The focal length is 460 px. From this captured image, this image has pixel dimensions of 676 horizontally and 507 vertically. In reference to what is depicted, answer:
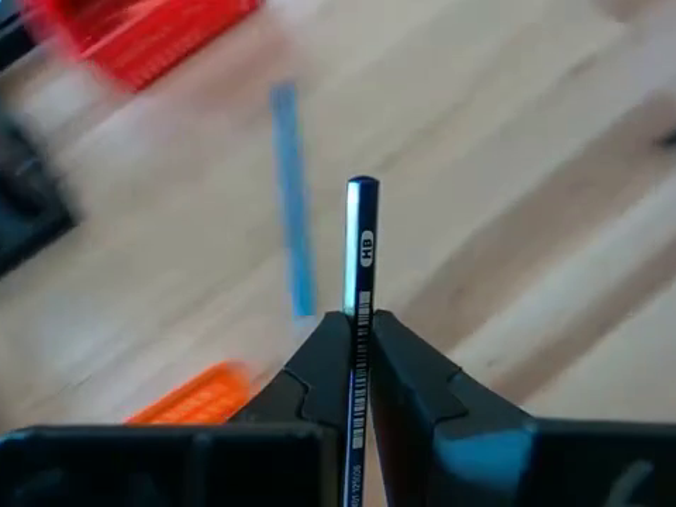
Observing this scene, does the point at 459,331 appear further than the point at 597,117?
No

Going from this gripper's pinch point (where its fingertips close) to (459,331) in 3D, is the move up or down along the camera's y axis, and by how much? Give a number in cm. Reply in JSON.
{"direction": "down", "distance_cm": 2.5}

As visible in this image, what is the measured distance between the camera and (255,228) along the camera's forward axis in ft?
0.967

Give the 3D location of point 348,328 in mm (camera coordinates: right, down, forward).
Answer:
(2, 16, 94)

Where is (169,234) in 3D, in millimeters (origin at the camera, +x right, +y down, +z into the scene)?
(-112, -13, 298)

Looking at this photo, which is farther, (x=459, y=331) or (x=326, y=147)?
(x=326, y=147)

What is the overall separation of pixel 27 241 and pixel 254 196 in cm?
15.0

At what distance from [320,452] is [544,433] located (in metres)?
0.018

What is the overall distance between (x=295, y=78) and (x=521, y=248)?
191 millimetres

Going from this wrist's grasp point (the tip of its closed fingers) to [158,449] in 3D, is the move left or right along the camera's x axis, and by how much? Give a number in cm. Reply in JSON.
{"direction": "left", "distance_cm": 1.9}

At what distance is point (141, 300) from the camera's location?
287mm

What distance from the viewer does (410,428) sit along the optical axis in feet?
0.220

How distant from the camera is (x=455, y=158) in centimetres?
29.7

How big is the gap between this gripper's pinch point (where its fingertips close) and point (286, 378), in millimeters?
40

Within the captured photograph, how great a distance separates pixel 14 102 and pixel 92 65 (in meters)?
0.085

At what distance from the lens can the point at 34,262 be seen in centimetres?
30.0

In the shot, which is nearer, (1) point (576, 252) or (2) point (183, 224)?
(1) point (576, 252)

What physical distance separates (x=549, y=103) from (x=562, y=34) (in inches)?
2.18

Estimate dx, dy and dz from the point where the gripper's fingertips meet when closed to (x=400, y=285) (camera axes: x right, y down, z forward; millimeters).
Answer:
(32, -1, 168)

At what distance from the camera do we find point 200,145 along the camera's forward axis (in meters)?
0.314

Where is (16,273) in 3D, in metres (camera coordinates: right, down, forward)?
(-0.218, 0.014, 0.298)

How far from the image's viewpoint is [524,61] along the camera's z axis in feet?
1.025

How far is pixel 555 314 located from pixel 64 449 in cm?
27.6

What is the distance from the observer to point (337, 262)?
0.284 metres

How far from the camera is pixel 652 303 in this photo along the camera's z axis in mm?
264
